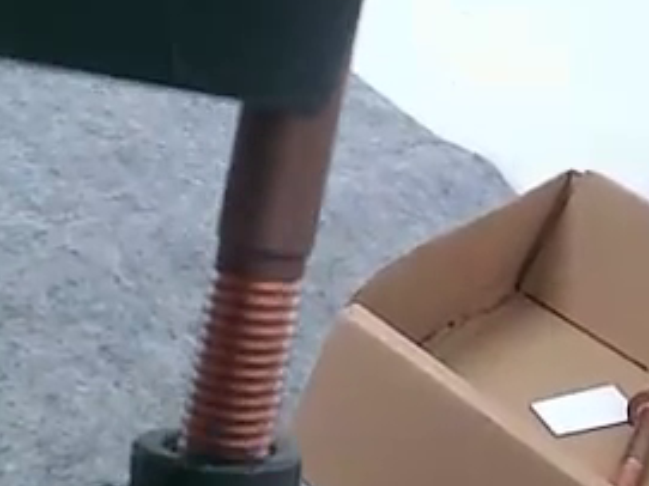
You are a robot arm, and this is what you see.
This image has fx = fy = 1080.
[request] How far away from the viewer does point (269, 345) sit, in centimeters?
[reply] Approx. 11.4 cm.
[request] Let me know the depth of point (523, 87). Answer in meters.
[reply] Approx. 0.556 m.
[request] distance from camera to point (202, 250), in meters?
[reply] Approx. 0.436 m.
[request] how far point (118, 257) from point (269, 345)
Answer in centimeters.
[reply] Approx. 30.8 cm.
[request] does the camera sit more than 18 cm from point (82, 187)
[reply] Yes.
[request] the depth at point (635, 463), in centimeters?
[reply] Approx. 39.6 cm.
